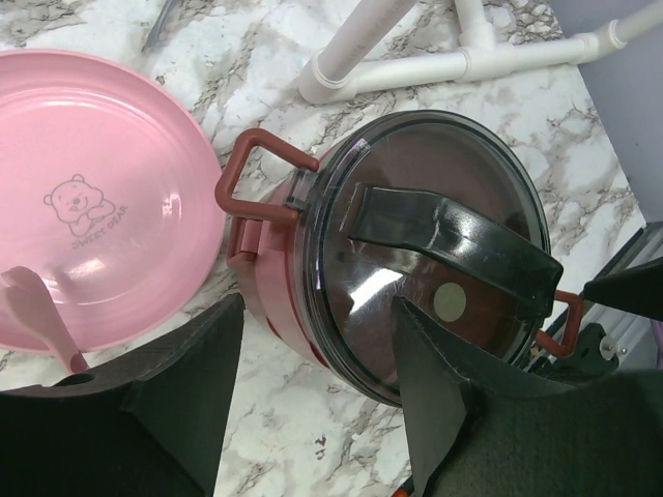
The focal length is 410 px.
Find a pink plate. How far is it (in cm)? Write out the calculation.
Location: (111, 214)
Endpoints: (112, 63), (112, 345)
Apparent size = 345 − 63 = 282 px
Real size ≈ 19.4 cm
Depth = focal length × real size ÷ apparent size = 410 × 19.4 ÷ 282 = 28.2 cm
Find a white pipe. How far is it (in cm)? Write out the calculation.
Location: (478, 33)
Endpoints: (460, 25), (488, 22)
Apparent size = √((488 − 460)² + (25 − 22)²) = 28 px
Real size ≈ 2.7 cm
Depth = focal length × real size ÷ apparent size = 410 × 2.7 ÷ 28 = 39.5 cm
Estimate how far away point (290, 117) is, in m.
0.356
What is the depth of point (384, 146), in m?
0.181
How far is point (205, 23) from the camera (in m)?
0.329
